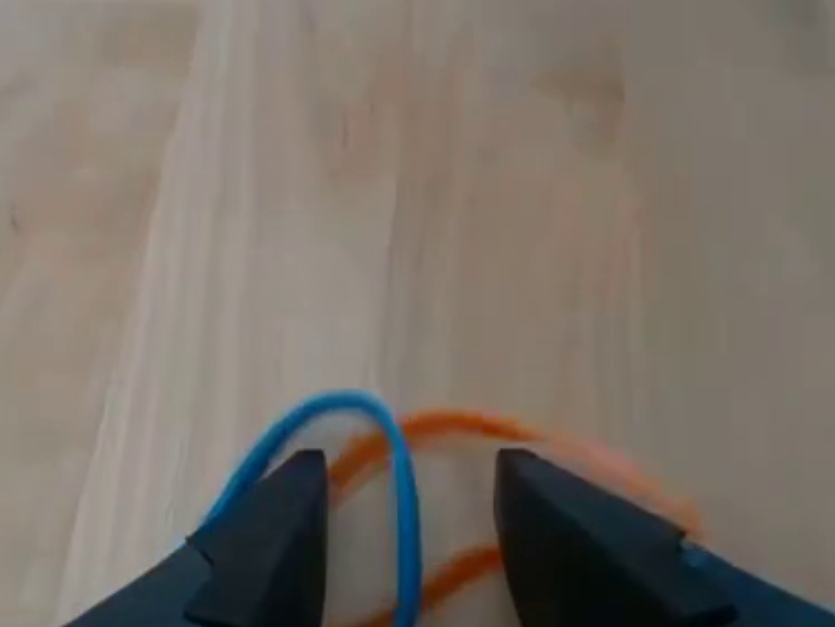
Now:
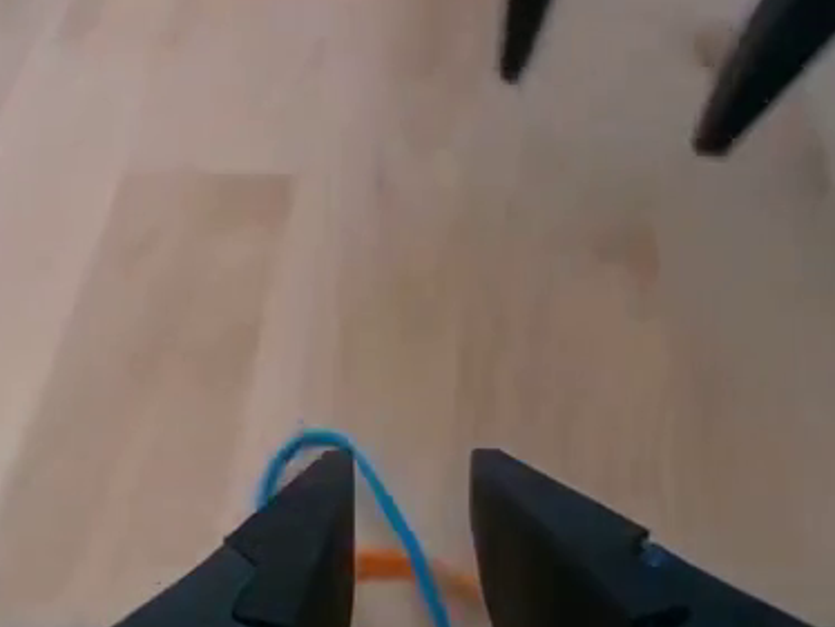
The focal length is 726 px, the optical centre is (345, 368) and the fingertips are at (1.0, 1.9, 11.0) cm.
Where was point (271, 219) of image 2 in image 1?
[173, 55]
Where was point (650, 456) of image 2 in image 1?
[610, 324]
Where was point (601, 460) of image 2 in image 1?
[553, 329]
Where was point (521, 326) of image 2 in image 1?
[463, 179]
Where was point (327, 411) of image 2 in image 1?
[236, 287]
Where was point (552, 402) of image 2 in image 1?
[497, 263]
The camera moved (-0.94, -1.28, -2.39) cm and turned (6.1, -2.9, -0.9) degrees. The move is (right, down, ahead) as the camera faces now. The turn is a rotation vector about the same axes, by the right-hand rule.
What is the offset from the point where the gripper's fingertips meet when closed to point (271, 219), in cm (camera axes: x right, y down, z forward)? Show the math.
Match in image 1: (173, 55)
Lens distortion: small
With the camera's turn undone = (173, 55) rotated by (-6.1, 2.9, 0.9) degrees = (221, 143)
Shift in y = 143 − 219 = -76 px
Pixels from centre = 143 − 368 = -225 px
Depth = (focal length × move down − pixels from centre × move ahead) / shift = (726 × (-1.28) − (-225) × (-2.39)) / (-76) = (-929.28 − 537.75) / (-76) = -1467.03 / (-76) = 19.3 cm
Right of the camera = (x − centre x) × depth / focal length = (271 − 345) × 19.3 / 726 = -2.0 cm
Down from the camera = (y − centre y) × depth / focal length = (219 − 368) × 19.3 / 726 = -4.0 cm
Offset = (right, down, depth) − fingertips = (-2.0, -4.0, 19.3) − (1.0, 1.9, 11.0) = (-3.0, -5.9, 8.3) cm
Would closing now pinch that exact spot? no
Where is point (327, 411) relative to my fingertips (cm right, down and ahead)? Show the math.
Match in image 1: (236, 287)
Lens distortion: small
With the camera's turn undone = (236, 287) rotated by (-6.1, 2.9, 0.9) degrees = (275, 364)
Shift in x = 275 − 327 = -52 px
Pixels from centre = 275 − 345 = -70 px
Depth = (focal length × move right − pixels from centre × move ahead) / shift = (726 × (-0.94) − (-70) × (-2.39)) / (-52) = (-682.44 − 167.3) / (-52) = -849.74 / (-52) = 16.3 cm
Right of the camera = (x − centre x) × depth / focal length = (327 − 345) × 16.3 / 726 = -0.4 cm
Down from the camera = (y − centre y) × depth / focal length = (411 − 368) × 16.3 / 726 = 1.0 cm
Offset = (right, down, depth) − fingertips = (-0.4, 1.0, 16.3) − (1.0, 1.9, 11.0) = (-1.4, -0.9, 5.3) cm
Would closing now pinch that exact spot? no
